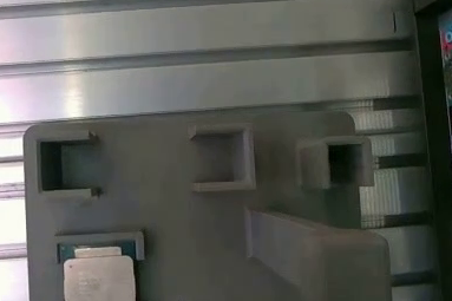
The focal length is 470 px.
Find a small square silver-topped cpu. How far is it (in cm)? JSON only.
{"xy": [99, 282], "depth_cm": 28.5}
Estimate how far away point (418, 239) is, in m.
0.312
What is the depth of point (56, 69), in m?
0.313
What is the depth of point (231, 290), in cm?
30.3
